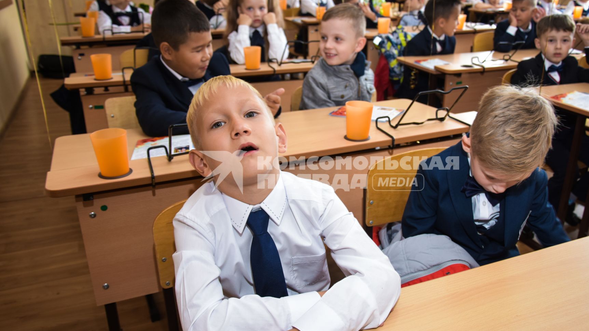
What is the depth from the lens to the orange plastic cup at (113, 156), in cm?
131.7
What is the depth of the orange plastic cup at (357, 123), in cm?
161.3
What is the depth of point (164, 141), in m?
1.590
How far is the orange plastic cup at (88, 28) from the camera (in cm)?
389.6
